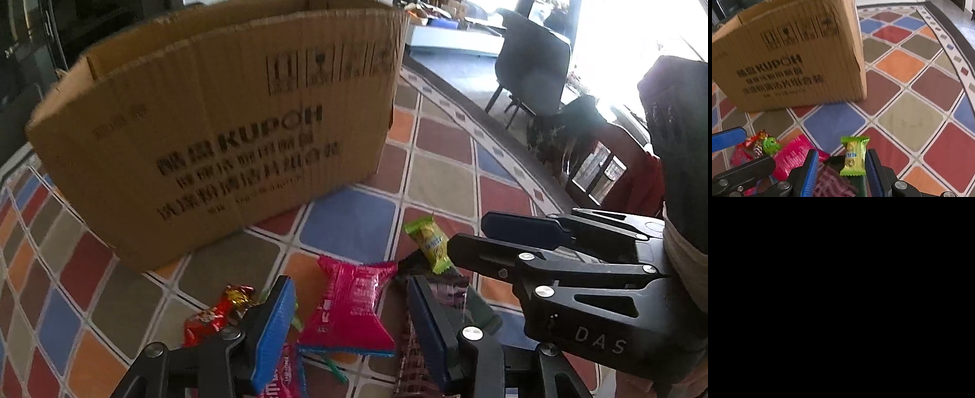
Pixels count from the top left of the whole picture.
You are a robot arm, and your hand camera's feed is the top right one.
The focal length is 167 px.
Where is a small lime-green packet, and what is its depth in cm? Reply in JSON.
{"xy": [854, 155], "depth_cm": 16.3}
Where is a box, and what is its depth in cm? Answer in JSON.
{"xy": [785, 57], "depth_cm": 17.4}
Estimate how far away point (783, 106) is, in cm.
25.1
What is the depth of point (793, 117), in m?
0.248
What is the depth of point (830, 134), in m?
0.216
